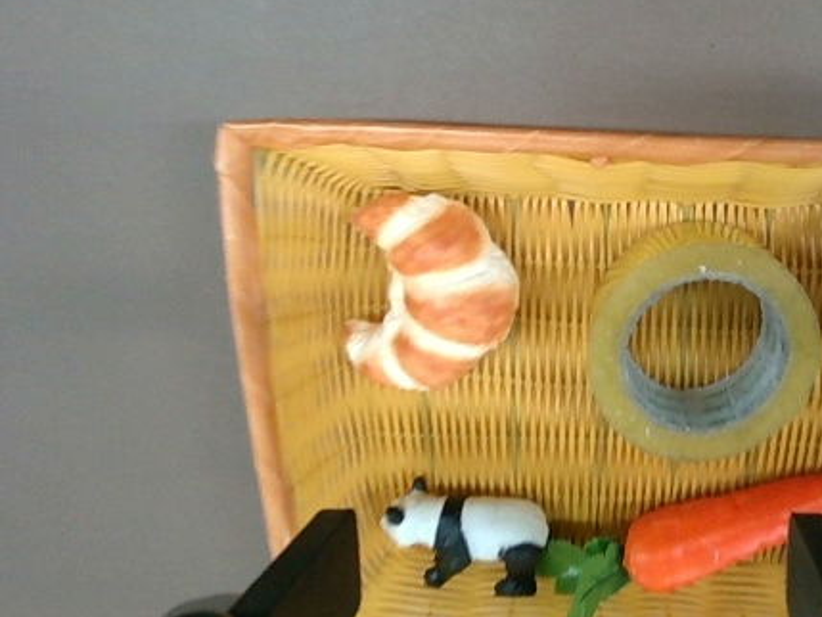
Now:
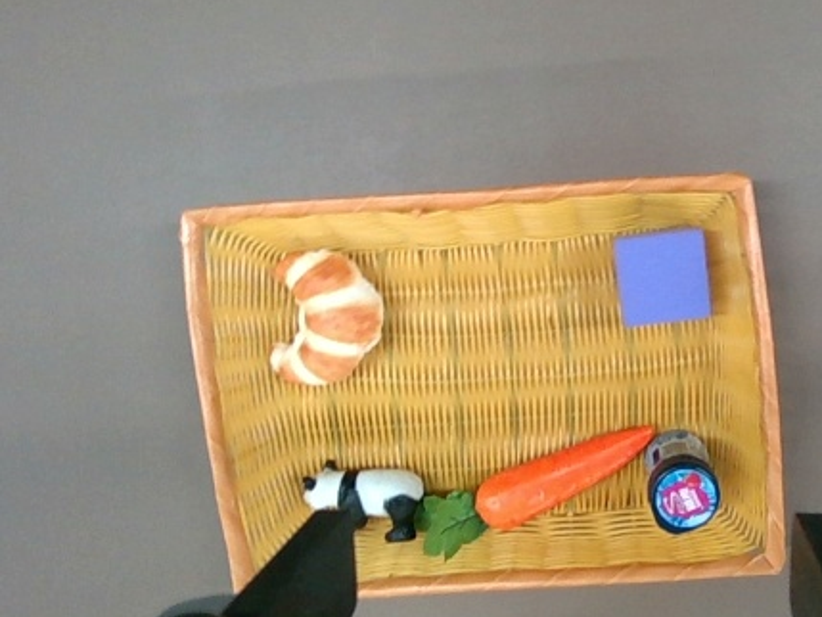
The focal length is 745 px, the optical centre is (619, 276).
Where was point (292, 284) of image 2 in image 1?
[388, 246]
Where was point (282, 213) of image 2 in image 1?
[385, 142]
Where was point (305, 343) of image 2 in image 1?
[404, 335]
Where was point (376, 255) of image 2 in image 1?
[505, 202]
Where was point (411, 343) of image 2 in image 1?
[545, 332]
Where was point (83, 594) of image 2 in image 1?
[73, 608]
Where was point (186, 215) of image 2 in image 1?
[227, 130]
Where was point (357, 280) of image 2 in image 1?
[486, 250]
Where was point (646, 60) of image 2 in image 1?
out of view
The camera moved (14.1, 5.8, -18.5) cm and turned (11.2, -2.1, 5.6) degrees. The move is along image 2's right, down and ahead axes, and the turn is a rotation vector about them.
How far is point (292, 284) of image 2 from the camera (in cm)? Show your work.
Match in image 1: (388, 246)
Lens distortion: small
With the camera's turn undone = (388, 246) rotated by (-11.2, 2.1, -5.6) degrees = (420, 414)
Shift in y = 414 - 284 = 130 px
Pixels from centre = 414 - 276 = 138 px
Depth = (focal length * move down - pixels from centre * move ahead) / shift = (745 * 5.8 - 138 * (-18.5)) / 130 = (4321 - (-2553)) / 130 = 6874 / 130 = 52.9 cm
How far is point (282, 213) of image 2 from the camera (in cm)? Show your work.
Match in image 1: (385, 142)
Lens distortion: small
With the camera's turn undone = (385, 142) rotated by (-11.2, 2.1, -5.6) degrees = (413, 311)
Shift in x = 413 - 282 = 131 px
Pixels from centre = 413 - 619 = -206 px
Depth = (focal length * move right - pixels from centre * move ahead) / shift = (745 * 14.1 - (-206) * (-18.5)) / 131 = (10504.5 - 3811) / 131 = 6693.5 / 131 = 51.1 cm
